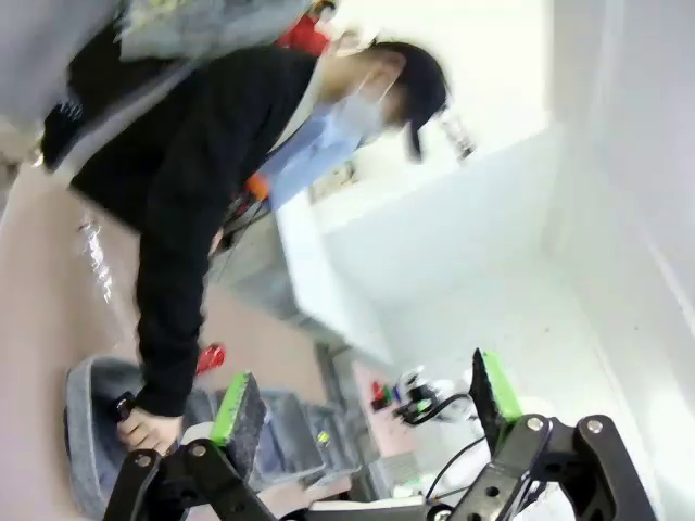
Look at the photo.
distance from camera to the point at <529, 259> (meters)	3.634
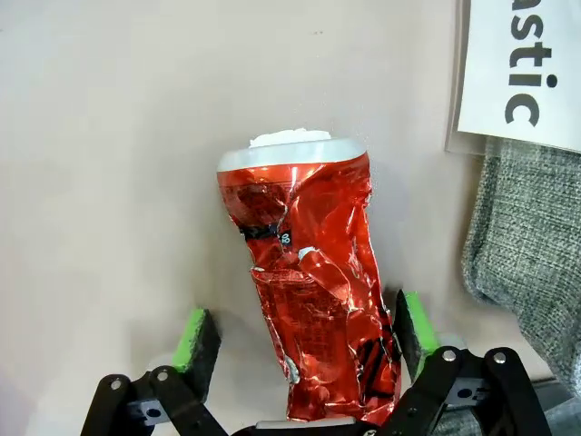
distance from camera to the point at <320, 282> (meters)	0.106
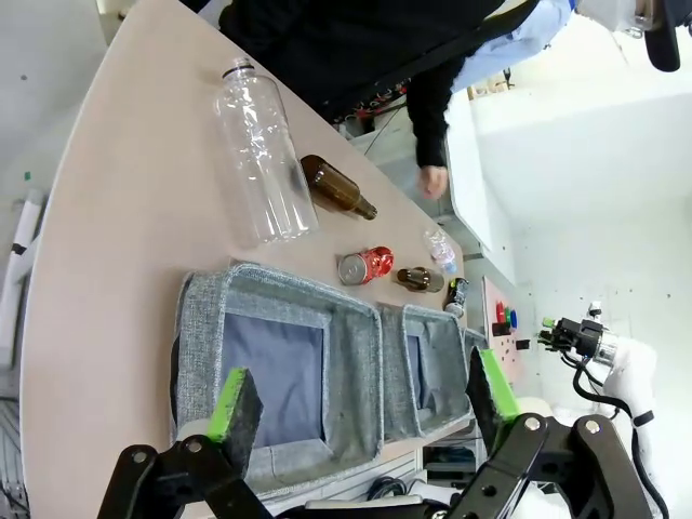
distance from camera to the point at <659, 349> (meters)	2.550
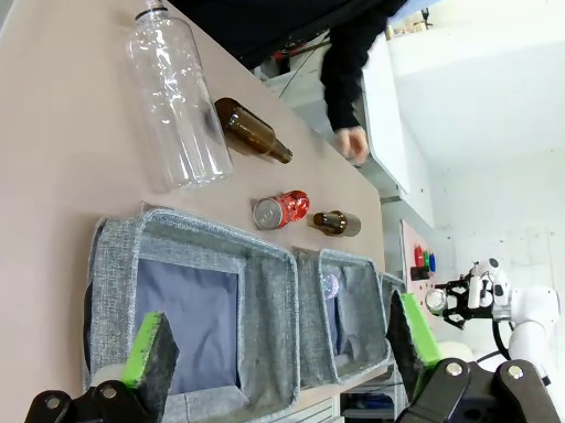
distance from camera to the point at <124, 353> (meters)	0.302
